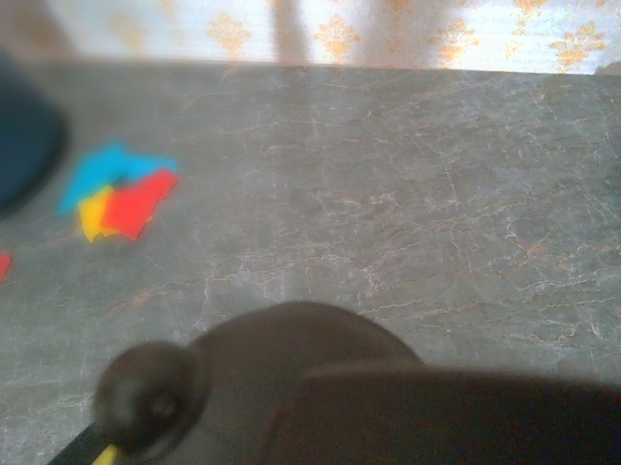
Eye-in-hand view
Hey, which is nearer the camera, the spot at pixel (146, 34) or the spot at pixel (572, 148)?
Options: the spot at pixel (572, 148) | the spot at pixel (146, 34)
the spot at pixel (572, 148)
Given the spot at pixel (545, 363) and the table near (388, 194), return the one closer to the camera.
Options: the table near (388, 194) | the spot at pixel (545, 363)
the spot at pixel (545, 363)
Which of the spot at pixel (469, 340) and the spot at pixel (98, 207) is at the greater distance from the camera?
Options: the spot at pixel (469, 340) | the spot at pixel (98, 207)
the spot at pixel (98, 207)
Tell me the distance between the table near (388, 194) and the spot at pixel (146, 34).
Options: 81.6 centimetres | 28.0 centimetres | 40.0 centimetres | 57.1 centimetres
40.0 centimetres
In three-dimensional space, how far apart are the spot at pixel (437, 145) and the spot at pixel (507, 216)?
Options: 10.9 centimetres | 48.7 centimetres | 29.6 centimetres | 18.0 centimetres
10.9 centimetres
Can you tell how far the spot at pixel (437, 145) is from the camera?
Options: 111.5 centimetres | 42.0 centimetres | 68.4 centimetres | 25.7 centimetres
42.0 centimetres
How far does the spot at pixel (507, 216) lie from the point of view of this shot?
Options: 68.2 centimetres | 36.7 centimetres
36.7 centimetres
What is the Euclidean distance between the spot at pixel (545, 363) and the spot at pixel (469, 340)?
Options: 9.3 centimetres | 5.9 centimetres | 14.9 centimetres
5.9 centimetres
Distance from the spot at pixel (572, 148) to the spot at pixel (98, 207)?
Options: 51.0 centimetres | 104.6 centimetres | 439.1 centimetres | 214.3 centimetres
51.0 centimetres
